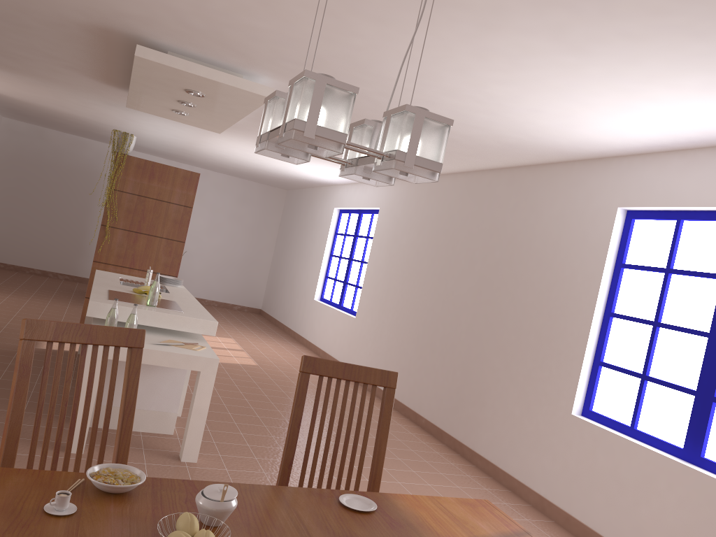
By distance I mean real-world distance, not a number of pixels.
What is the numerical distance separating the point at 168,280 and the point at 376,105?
9.04ft

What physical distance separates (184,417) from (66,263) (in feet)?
24.4

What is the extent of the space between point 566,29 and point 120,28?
272cm

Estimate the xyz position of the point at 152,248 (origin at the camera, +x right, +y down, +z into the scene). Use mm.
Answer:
(-2278, -221, 6883)

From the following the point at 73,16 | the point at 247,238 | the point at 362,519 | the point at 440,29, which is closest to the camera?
the point at 362,519

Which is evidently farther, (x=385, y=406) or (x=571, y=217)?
(x=571, y=217)

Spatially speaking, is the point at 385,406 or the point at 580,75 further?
the point at 580,75

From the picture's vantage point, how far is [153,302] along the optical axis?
4235 mm

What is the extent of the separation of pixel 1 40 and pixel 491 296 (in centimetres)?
446

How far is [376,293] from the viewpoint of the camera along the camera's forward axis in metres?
7.44

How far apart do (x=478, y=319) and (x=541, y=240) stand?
949mm

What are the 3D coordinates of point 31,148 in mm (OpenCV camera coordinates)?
(-5538, -2031, 10504)

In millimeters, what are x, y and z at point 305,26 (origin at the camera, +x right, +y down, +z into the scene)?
(-265, -1216, 3112)

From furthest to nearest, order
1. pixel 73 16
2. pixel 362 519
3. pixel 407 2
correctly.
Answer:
pixel 73 16
pixel 407 2
pixel 362 519

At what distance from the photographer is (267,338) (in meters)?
9.27

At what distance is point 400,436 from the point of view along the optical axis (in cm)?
540

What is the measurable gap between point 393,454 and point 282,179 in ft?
21.4

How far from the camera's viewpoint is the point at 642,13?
7.36 ft

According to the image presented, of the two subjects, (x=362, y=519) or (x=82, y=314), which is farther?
(x=82, y=314)

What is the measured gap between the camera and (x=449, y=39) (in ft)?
9.43

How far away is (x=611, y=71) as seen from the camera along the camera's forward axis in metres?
2.83

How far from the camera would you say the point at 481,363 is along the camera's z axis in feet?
17.2

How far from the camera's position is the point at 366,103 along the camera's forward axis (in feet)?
14.3
